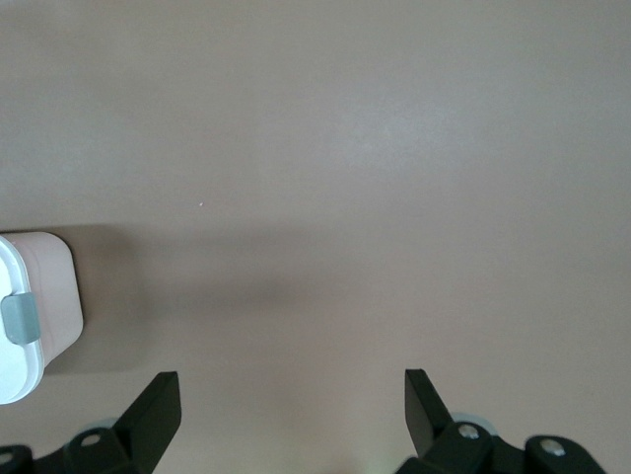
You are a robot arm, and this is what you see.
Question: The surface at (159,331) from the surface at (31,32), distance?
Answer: 49.8 centimetres.

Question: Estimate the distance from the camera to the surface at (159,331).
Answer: 64.2 centimetres.

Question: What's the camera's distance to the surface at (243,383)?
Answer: 65.2 centimetres.

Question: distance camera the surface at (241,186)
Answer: 59.5 centimetres.

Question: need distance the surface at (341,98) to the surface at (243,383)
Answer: 49.3 centimetres.

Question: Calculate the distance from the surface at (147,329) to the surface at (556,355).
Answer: 68.3 centimetres.

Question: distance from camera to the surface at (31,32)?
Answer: 56.7 centimetres.

